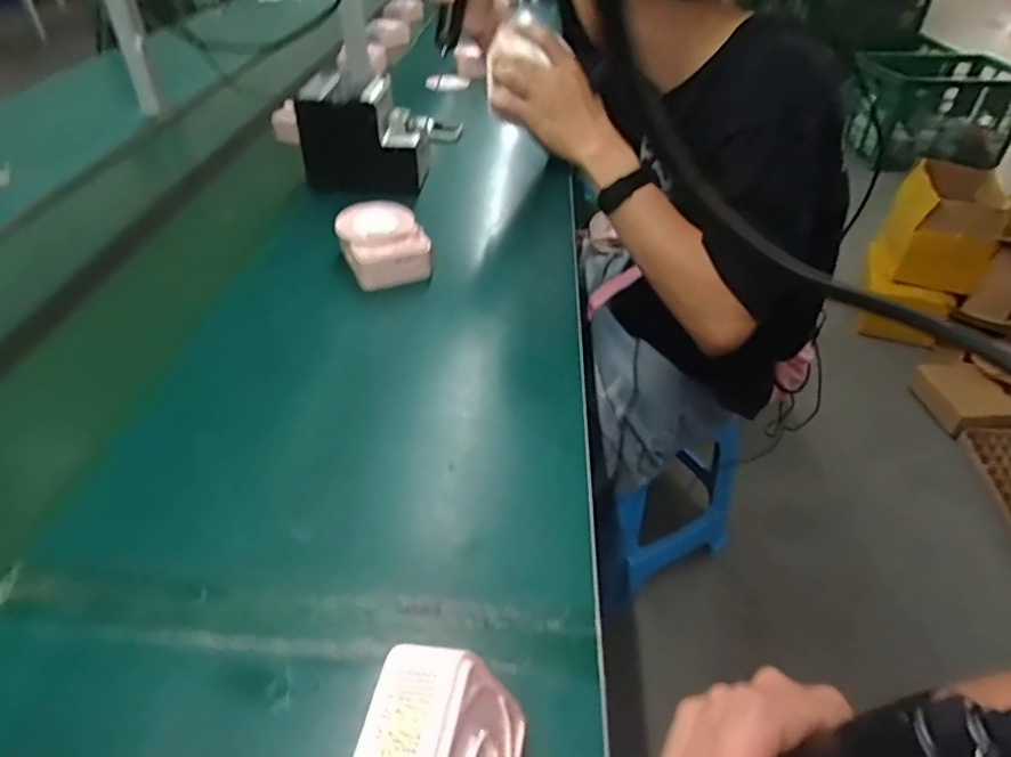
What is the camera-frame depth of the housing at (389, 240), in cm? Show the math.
Edges: (339, 245), (431, 245)
Actual span across the view ≈ 12.0 cm
Span in pixels = 431 - 339 = 92 px
Focal length ≈ 630 px
Depth = focal length × actual span / span in pixels = 630 × 12.0 / 92 = 82.2 cm
